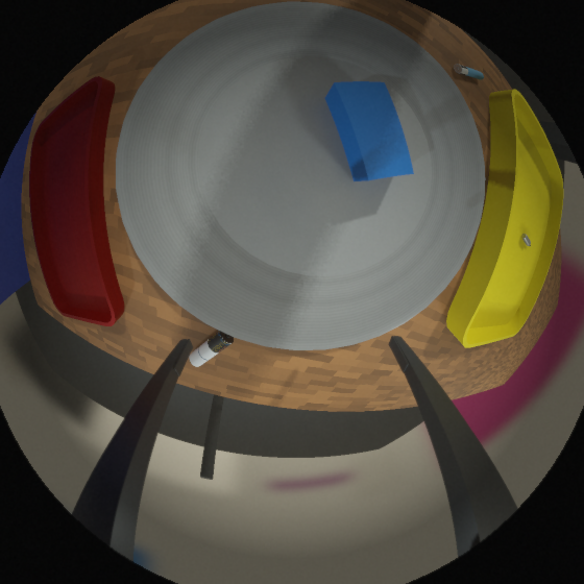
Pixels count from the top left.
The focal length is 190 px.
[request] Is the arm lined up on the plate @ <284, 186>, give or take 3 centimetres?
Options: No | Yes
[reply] No
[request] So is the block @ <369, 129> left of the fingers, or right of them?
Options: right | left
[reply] right
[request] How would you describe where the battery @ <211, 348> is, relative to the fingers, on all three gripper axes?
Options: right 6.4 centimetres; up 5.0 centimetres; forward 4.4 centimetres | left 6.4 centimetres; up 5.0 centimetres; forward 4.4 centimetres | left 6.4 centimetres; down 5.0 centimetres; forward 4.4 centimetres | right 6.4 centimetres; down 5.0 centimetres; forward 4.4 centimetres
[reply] left 6.4 centimetres; down 5.0 centimetres; forward 4.4 centimetres
